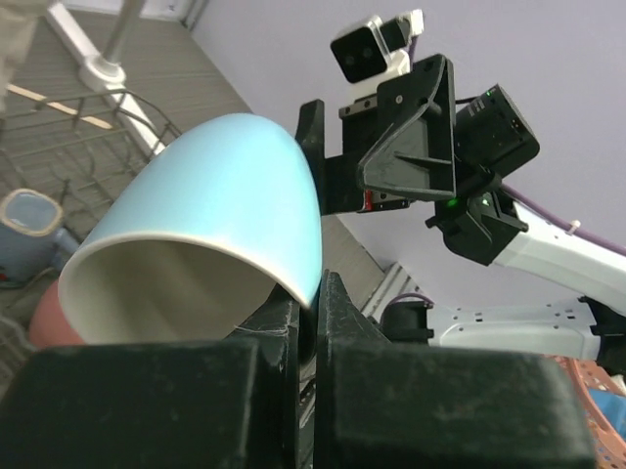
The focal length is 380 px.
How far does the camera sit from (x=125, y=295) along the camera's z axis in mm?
136

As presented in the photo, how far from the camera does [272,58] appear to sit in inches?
31.68

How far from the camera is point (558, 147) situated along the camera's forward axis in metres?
0.631

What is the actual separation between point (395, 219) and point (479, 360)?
80.7 cm

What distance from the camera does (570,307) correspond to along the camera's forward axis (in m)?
0.467

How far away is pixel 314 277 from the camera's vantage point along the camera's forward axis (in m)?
0.117

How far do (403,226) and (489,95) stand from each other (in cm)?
52.2

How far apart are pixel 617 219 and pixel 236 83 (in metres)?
0.790

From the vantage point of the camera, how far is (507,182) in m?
0.686

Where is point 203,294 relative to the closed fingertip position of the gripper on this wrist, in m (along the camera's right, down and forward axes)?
(-0.044, 0.008, 0.012)

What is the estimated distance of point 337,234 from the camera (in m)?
0.776

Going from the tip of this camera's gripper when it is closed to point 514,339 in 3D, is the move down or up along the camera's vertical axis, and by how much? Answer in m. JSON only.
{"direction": "down", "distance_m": 0.111}

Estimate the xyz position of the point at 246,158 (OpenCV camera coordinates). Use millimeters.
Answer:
(-22, -25, 125)

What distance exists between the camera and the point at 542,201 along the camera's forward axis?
673mm

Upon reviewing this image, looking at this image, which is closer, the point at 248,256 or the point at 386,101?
the point at 248,256

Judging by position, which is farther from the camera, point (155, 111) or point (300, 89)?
point (300, 89)

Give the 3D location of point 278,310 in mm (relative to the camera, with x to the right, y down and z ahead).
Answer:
(-9, 20, 101)

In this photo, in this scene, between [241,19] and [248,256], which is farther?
[241,19]

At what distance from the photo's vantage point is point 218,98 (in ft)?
2.502

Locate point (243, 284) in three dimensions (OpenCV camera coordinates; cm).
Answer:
(-3.0, 2.1, 16.4)

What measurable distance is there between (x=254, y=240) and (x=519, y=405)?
3.02 inches

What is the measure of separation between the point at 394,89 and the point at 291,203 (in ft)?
0.664

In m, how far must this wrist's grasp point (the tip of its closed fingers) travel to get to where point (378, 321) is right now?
0.582

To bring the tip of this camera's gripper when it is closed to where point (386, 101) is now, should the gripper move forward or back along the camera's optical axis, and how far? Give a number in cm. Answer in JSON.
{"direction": "forward", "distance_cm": 14.1}

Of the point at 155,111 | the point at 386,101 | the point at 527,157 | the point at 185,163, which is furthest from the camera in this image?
the point at 155,111

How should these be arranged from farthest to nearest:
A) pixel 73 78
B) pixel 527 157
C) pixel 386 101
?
pixel 73 78, pixel 527 157, pixel 386 101
